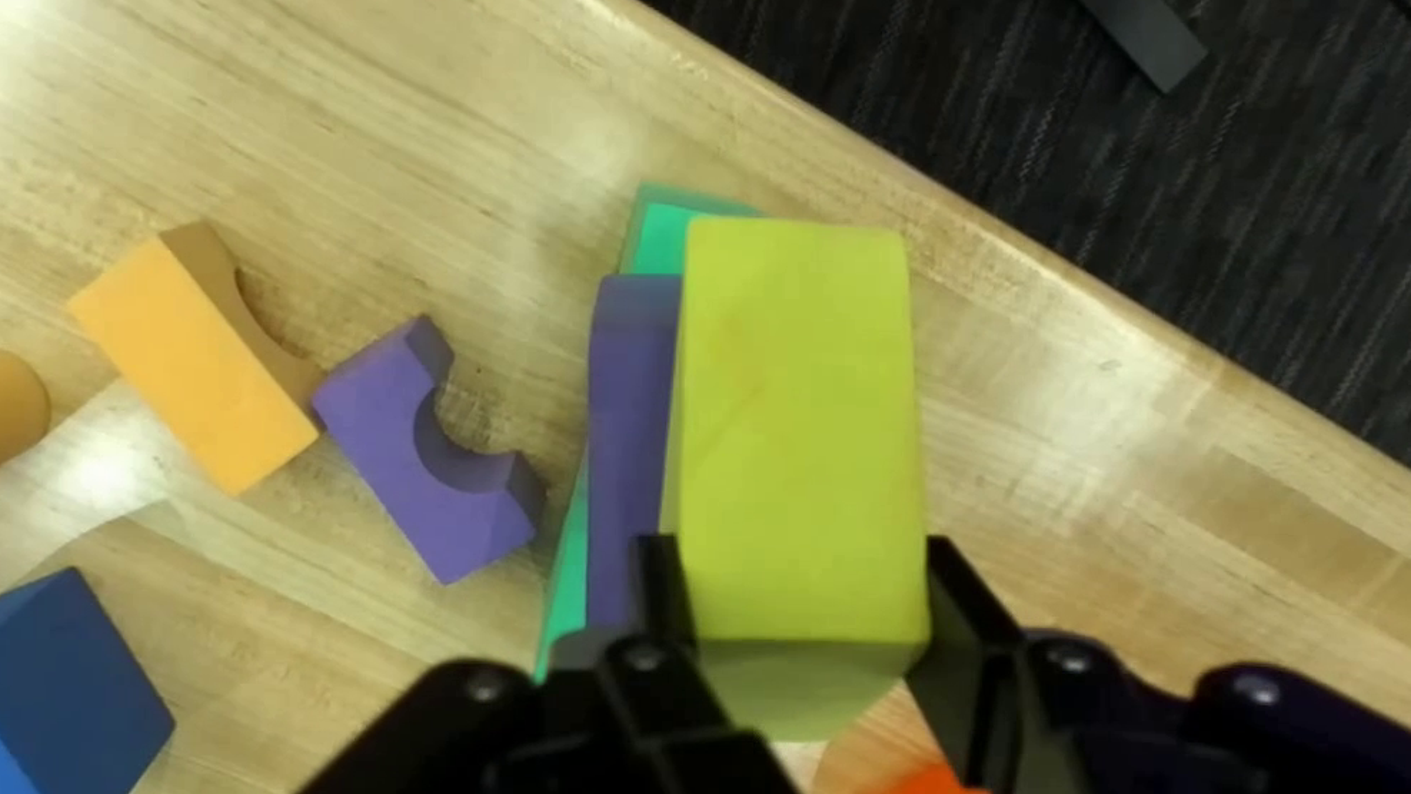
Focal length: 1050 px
Query: If you cut the photo vertically between the notched purple block at column 462, row 495 and the blue block at column 23, row 721, would the blue block at column 23, row 721 be on the left-hand piece?
1) no 2) yes
Result: 2
Query: From the camera's view, can you rule out the blue block at column 23, row 721 being to the right of the notched purple block at column 462, row 495?
1) yes 2) no
Result: 1
Query: Starting at the holed purple block at column 639, row 299 in the picture, which horizontal direction leads toward the yellow block at column 226, row 388, left or right?
1) left 2) right
Result: 1
Query: Suppose a toss meant for the yellow block at column 226, row 388 hit the holed purple block at column 639, row 299 instead. Did it go wide to the right or left of the target, as seen by the camera?
1) left 2) right
Result: 2
